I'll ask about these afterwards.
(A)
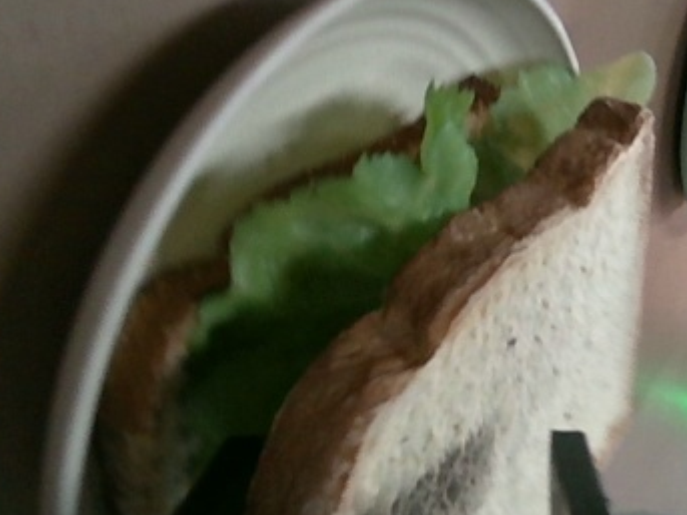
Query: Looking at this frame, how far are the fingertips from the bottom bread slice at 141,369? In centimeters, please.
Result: 5.9
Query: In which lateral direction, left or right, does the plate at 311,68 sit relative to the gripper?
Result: left
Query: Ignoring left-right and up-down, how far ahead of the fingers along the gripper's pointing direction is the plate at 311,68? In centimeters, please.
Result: 1.5
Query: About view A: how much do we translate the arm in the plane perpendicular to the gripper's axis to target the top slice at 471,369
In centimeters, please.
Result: right: 1.3, then up: 2.9
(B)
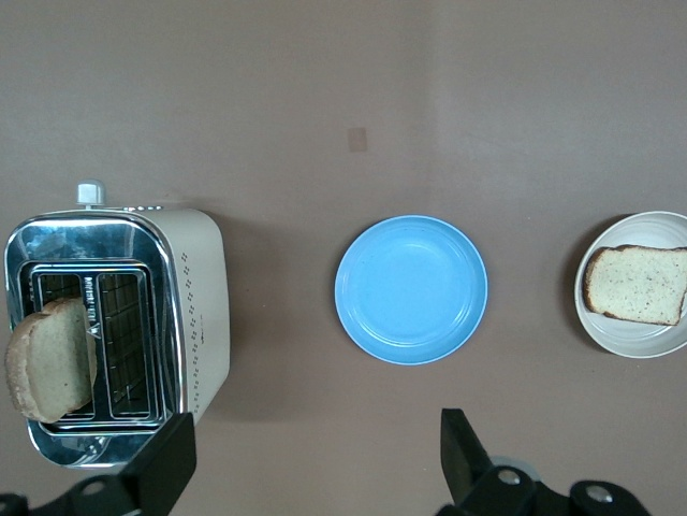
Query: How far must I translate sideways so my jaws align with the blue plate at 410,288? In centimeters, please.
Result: right: 9.4
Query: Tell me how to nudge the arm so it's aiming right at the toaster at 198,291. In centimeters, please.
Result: left: 14.4, then up: 0.8
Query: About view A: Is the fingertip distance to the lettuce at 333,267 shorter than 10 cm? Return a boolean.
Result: true
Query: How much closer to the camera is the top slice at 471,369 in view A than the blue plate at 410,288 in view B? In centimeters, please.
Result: 41.0
